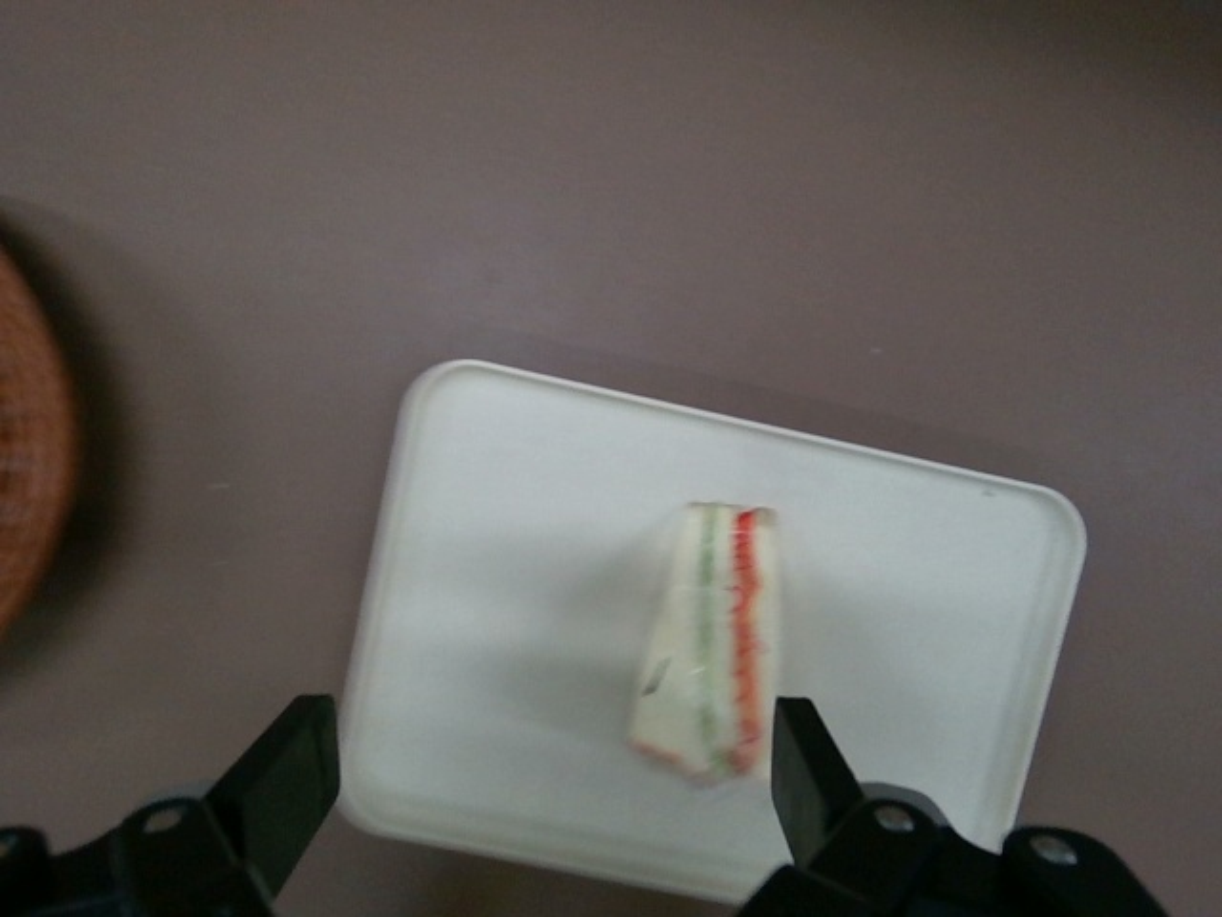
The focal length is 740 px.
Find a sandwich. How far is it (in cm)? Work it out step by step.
Position in the image: (716, 640)
Edge pixels: (695, 779), (721, 505)
Apparent size = √((721 − 695)² + (779 − 505)²) = 275 px
Real size ≈ 15.3 cm
Depth = focal length × real size ÷ apparent size = 740 × 15.3 ÷ 275 = 41.2 cm
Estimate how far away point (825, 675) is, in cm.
41.2
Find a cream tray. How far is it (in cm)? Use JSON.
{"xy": [516, 556], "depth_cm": 40.5}
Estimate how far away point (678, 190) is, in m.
0.397
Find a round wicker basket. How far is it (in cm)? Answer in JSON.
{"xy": [25, 459], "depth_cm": 34.5}
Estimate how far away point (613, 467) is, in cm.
40.3
